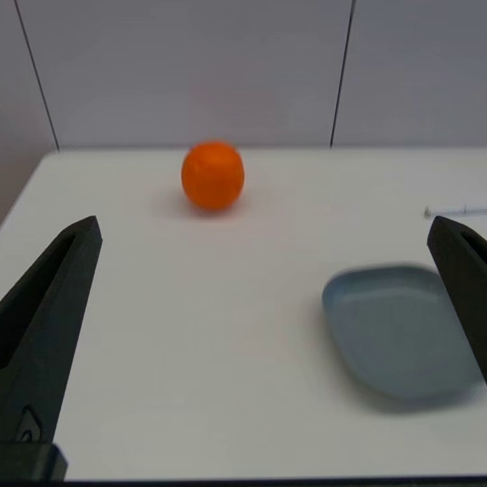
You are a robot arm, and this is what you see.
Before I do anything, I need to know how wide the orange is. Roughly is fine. 72 millimetres
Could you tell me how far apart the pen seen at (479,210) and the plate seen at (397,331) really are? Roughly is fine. 235 millimetres
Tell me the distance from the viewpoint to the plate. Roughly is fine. 382 millimetres
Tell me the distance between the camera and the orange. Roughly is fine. 481 millimetres
